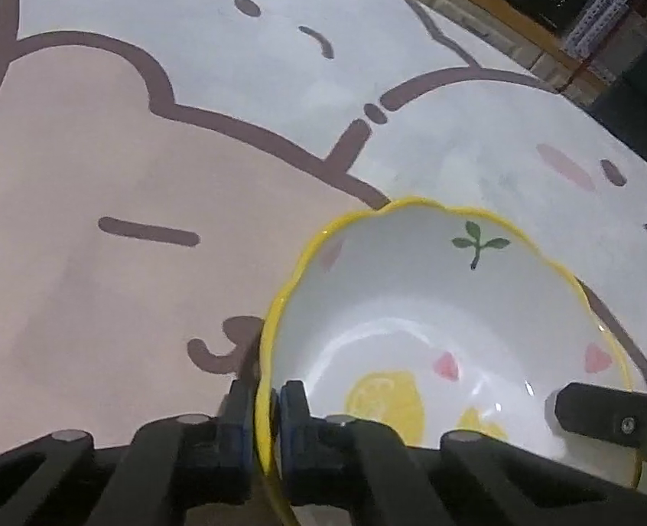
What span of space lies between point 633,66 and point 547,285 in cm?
92.2

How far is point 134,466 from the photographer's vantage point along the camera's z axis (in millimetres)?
81

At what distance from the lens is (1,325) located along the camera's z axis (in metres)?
0.162

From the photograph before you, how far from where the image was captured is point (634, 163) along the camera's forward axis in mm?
393

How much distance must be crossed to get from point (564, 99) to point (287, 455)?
0.380m

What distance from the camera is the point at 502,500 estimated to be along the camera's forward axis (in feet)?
0.245

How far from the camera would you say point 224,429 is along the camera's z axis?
0.109 meters

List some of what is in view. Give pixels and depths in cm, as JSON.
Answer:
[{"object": "cloth", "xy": [43, 178], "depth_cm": 19.5}, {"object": "bowl", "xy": [434, 315], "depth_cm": 21.1}]

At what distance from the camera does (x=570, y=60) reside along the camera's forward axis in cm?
175.4

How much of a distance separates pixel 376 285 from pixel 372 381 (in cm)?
3.4

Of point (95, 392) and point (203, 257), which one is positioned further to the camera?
point (203, 257)

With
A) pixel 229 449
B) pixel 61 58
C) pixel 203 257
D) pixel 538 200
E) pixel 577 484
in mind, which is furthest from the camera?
pixel 538 200

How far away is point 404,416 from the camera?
191mm

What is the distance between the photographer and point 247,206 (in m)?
0.226

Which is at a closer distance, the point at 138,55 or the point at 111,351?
the point at 111,351

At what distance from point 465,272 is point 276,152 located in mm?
97

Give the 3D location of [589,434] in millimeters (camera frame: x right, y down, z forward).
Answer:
(99, 62, 188)

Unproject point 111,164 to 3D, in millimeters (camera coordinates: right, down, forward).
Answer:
(-82, -39, 210)
